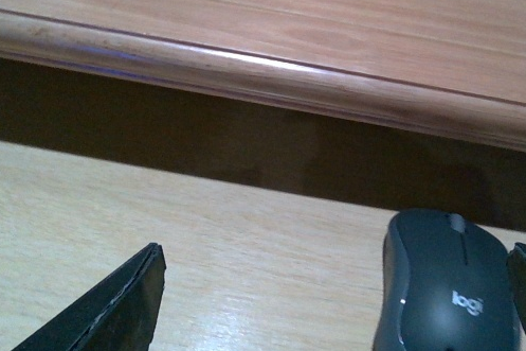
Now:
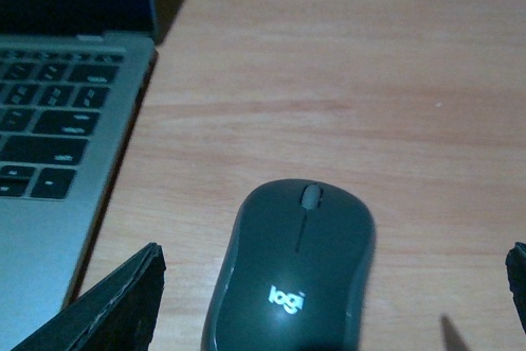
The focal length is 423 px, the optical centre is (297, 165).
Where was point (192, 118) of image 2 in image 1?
out of view
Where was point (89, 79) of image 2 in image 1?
out of view
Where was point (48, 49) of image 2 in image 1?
out of view
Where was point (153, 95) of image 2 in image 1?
out of view
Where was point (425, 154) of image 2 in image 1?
out of view
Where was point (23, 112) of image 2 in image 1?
out of view
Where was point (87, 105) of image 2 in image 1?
out of view
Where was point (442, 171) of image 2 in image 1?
out of view
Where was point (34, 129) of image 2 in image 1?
out of view
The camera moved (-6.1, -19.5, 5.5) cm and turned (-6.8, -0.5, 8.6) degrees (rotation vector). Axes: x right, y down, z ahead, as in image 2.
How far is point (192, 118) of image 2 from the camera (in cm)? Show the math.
Match in image 1: out of view, so can't triangulate
Depth by eye ~ 23.5 cm
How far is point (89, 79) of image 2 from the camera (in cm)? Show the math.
Match in image 1: out of view, so can't triangulate
Depth by eye ~ 23.5 cm
